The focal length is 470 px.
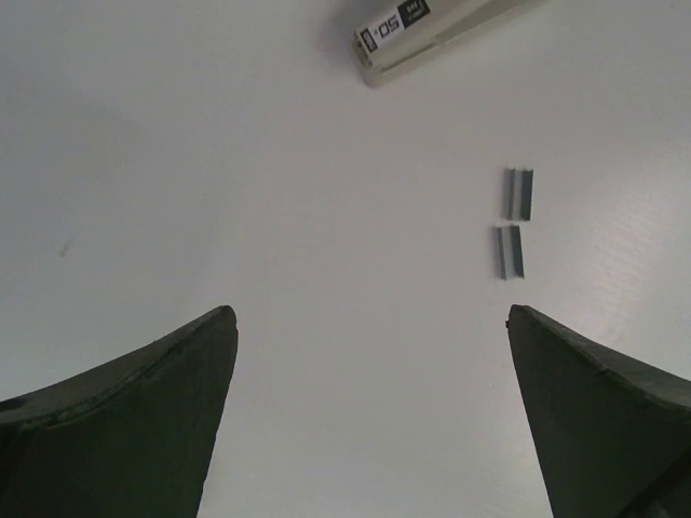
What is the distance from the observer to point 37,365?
1.024ft

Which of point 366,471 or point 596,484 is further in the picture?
point 366,471

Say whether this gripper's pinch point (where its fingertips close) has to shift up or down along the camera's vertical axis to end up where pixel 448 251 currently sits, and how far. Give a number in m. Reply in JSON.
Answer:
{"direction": "up", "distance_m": 0.023}

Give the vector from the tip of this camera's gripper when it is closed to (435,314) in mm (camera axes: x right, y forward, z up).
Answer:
(52, 158, -18)

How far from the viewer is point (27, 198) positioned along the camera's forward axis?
30.6 cm

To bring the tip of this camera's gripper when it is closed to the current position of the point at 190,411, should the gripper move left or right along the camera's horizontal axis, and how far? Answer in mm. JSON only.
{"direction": "left", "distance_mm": 46}

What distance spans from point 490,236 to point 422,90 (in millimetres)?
106

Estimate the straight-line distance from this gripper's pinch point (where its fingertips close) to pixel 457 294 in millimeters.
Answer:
170

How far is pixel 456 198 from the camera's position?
30.3cm

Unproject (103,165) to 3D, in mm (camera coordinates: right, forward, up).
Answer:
(-152, 305, 59)

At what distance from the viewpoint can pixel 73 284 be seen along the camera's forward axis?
30.9cm

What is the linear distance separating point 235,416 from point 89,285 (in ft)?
0.41

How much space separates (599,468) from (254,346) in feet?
0.82

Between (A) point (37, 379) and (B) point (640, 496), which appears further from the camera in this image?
(A) point (37, 379)

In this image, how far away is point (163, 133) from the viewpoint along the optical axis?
11.93 inches

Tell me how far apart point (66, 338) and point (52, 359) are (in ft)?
0.06

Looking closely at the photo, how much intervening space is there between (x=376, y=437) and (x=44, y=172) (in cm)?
27.3

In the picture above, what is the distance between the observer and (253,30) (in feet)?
0.98

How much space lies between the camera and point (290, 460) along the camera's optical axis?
0.31 metres

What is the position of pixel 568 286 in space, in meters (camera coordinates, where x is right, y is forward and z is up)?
(0.151, 0.305, -0.019)

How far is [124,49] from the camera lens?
301mm

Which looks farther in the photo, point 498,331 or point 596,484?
point 498,331

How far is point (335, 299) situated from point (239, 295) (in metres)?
0.06

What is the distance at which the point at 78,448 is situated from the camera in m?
0.07

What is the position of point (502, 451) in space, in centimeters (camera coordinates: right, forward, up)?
(10.8, 31.1, -13.3)
